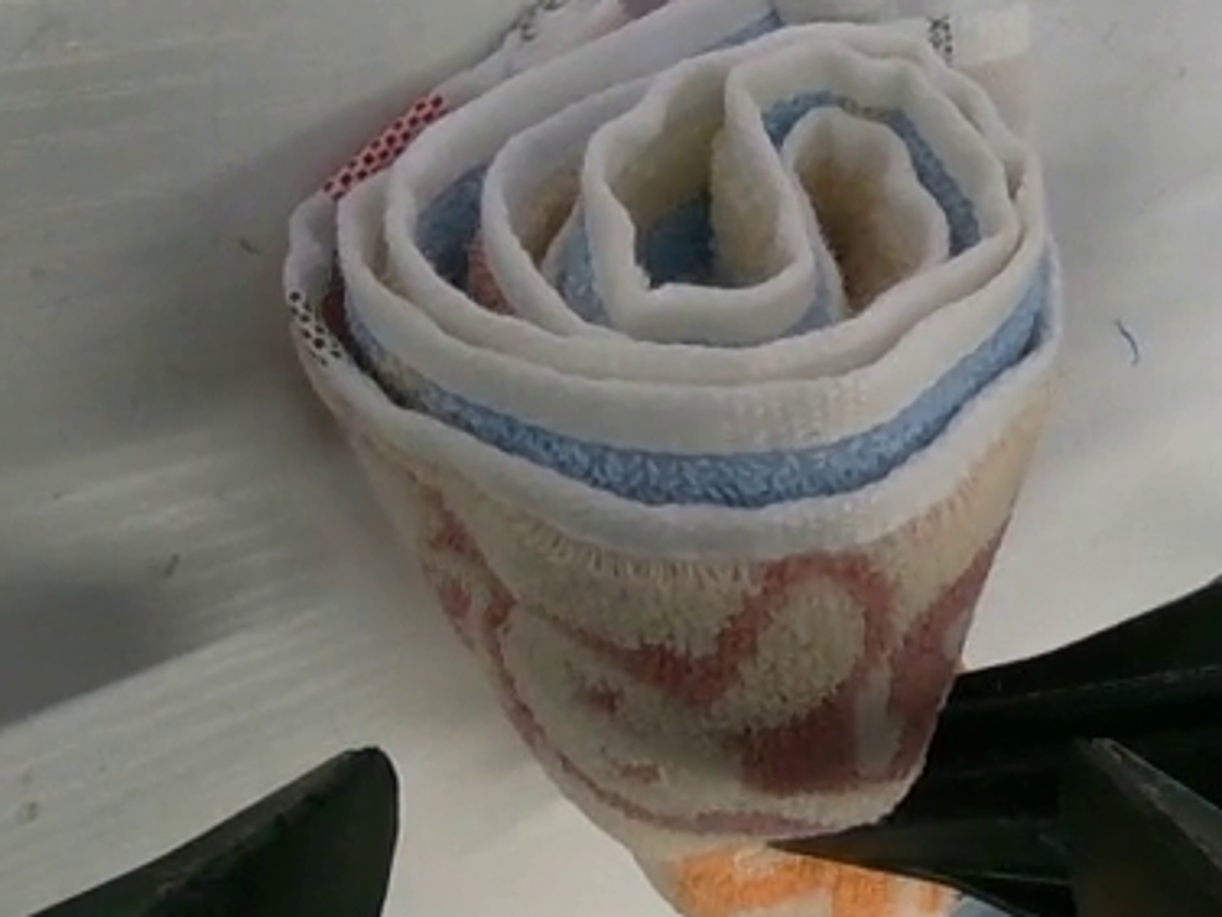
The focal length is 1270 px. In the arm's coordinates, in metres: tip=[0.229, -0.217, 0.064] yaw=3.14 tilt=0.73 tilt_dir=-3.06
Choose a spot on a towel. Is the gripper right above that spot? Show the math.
Towel: at (674, 310)
Going straight down, the gripper lands at: (731, 756)
Gap right in the image ≈ 0.005 m, ignoring height (the point only appears left of the landing spot because of the viewpoint)
Gap up in the image ≈ 0.054 m
Image right, in the arm's axes = (cos(yaw), sin(yaw)) = (cos(3.14), sin(3.14)) = (-1.000, 0.002)
Image up, in the arm's axes = (-sin(yaw), cos(yaw)) = (-0.002, -1.000)
Move = gap right × image right + gap up × image up = 0.005 × (-1.000, 0.002) + 0.054 × (-0.002, -1.000) = (-0.005, -0.054) m
Target = tip + move = (0.229, -0.217) + (-0.005, -0.054) = (0.224, -0.271) m
Distance to move = √((-0.005)² + (-0.054)²) = 0.054 m
Lined up (within 0.02 m)? 0.054 ≥ 0.02, so no
